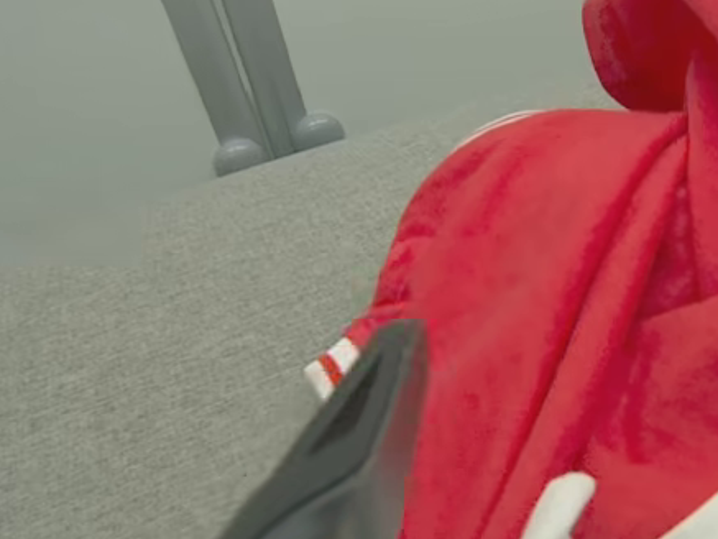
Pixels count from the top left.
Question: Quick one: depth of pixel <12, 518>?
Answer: 22 centimetres

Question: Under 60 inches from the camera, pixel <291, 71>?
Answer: yes

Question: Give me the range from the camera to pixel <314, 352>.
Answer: 25 centimetres

